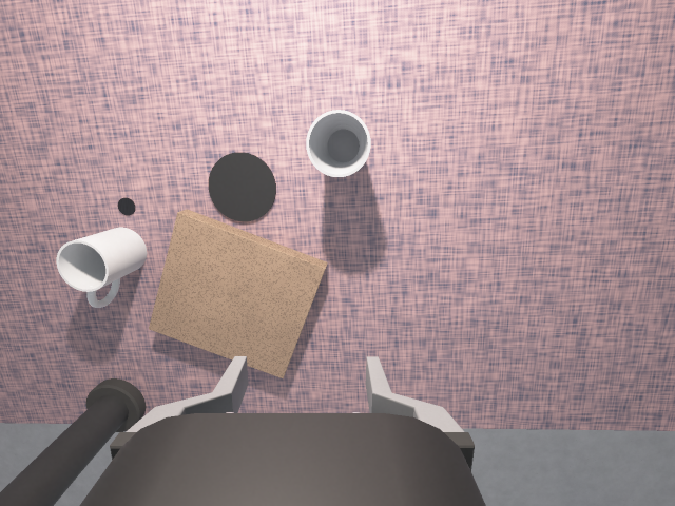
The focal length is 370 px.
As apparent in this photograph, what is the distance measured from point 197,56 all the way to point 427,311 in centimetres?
45.5

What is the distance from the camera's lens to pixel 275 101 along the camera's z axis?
1.531 feet

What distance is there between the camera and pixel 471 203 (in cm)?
48.2

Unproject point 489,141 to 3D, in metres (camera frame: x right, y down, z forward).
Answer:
(0.192, -0.140, 0.461)

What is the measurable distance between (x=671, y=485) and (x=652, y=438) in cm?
26.5

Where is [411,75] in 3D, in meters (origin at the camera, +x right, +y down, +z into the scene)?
(0.091, -0.217, 0.447)

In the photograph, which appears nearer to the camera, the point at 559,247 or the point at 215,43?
the point at 215,43

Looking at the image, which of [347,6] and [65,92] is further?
[65,92]

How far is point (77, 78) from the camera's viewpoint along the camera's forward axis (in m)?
0.477

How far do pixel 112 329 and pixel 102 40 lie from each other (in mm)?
407

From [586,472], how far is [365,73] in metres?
1.911

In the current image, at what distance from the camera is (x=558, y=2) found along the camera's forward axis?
1.367ft

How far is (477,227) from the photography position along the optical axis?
1.607 feet

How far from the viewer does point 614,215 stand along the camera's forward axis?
0.473 metres

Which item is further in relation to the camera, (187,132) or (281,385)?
(281,385)

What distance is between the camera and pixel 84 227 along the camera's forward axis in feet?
1.741

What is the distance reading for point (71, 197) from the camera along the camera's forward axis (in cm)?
52.0
